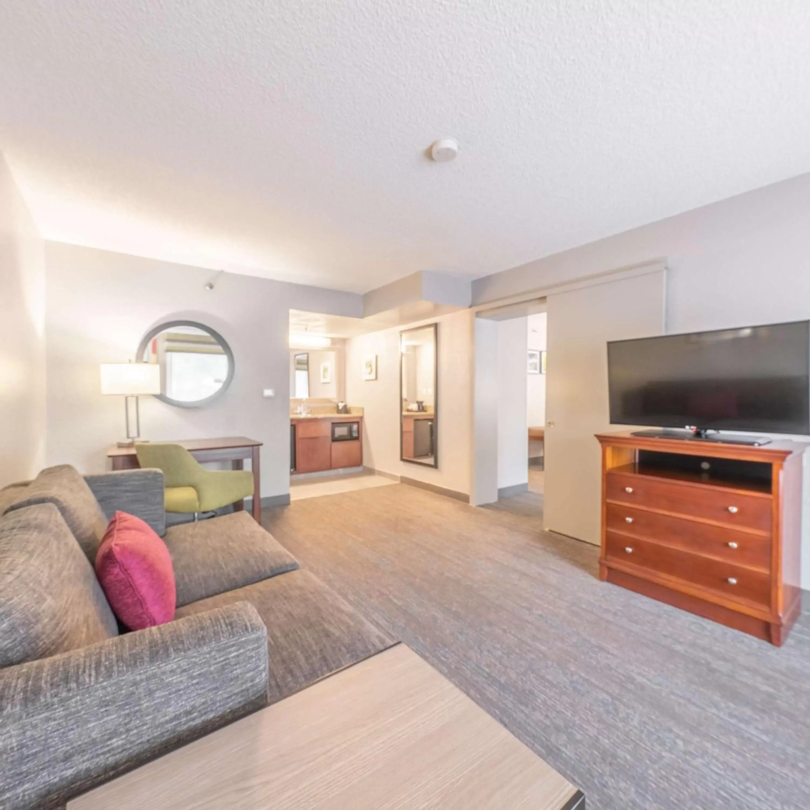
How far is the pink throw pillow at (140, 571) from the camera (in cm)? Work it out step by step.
Edges: (116, 511), (155, 626)
Physical size ≈ 36.4 cm
Size in the image = √((155 - 116)² + (626 - 511)²) = 121 px
Focal length ≈ 400 px
Distance = focal length · physical size / size in the image = 400 · 36.4 / 121 = 120.3 cm
